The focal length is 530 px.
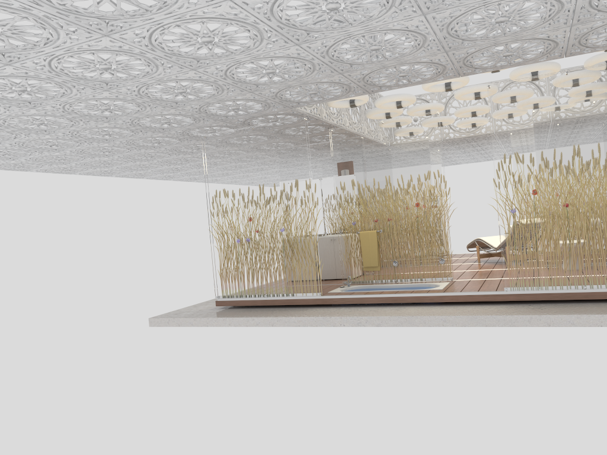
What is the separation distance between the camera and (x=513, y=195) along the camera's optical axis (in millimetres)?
6511

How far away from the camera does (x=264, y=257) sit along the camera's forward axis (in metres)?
7.96

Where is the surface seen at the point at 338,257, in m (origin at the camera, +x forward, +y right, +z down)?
(9.54, 0.63, 0.54)

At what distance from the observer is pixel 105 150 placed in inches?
396

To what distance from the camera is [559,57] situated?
6.29 metres

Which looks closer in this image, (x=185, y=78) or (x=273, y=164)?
(x=185, y=78)

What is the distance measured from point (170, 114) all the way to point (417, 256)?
14.1 feet

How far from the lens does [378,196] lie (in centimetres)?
849

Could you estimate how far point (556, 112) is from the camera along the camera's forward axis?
6.28 meters

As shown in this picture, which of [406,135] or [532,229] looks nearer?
[532,229]

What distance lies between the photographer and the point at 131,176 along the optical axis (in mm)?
14713

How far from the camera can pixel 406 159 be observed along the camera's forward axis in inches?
326

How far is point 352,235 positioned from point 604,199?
3745mm

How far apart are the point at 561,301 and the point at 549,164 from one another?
5.58 ft

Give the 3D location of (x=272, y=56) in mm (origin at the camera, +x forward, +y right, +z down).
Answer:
(5345, -310, -1739)

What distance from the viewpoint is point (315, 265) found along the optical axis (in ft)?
25.0

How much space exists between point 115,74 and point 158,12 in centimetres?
166

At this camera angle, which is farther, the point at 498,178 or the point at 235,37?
the point at 498,178

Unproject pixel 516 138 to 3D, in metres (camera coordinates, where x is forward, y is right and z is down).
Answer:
(6.47, 2.62, -1.09)

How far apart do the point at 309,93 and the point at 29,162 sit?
21.9 ft

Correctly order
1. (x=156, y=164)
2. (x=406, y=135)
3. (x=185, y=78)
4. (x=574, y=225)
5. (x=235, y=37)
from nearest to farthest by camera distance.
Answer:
(x=235, y=37) < (x=185, y=78) < (x=574, y=225) < (x=406, y=135) < (x=156, y=164)

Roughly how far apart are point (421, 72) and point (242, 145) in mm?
2937

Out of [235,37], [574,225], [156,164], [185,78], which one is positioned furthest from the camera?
[156,164]
